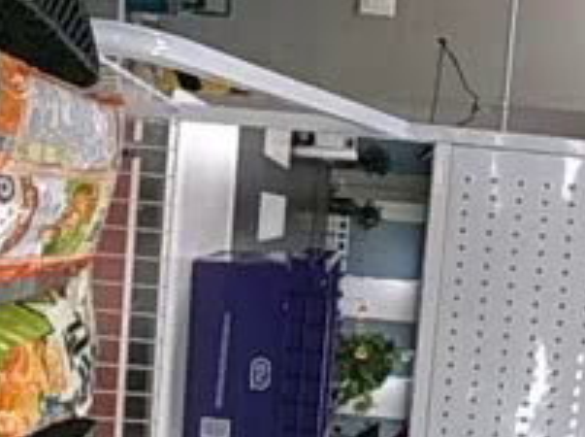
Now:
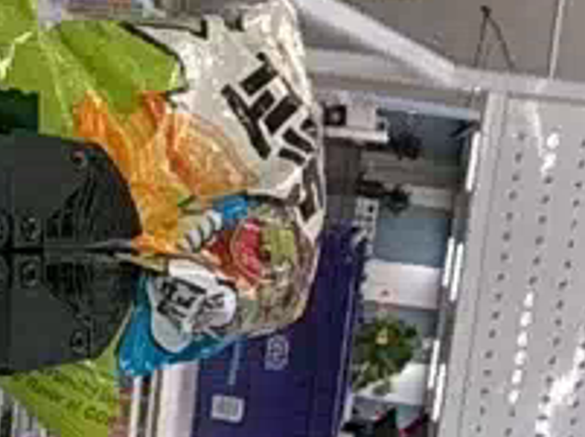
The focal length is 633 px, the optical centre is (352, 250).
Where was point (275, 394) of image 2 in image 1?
[260, 415]
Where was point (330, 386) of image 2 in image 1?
[312, 408]
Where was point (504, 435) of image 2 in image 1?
out of view
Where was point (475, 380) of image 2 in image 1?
[437, 404]
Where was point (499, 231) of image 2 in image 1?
[450, 276]
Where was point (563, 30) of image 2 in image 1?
[516, 55]
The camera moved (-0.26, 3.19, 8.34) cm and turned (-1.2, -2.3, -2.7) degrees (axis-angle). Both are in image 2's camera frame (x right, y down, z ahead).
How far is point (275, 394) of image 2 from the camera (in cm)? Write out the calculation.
Same point in image 1: (260, 415)
Lens distortion: small
With the camera's turn undone = (260, 415) rotated by (1.2, 2.3, 2.7) degrees = (279, 396)
Parallax in x = 279 − 275 = 4 px, too small to triangulate
Depth by eye ≈ 141.1 cm
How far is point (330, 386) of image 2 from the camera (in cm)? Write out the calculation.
Same point in image 1: (312, 408)
Lens distortion: small
With the camera's turn undone = (312, 408) rotated by (1.2, 2.3, 2.7) degrees = (331, 392)
Parallax in y = 392 − 386 = 6 px, too small to triangulate
Depth by eye ≈ 138.2 cm
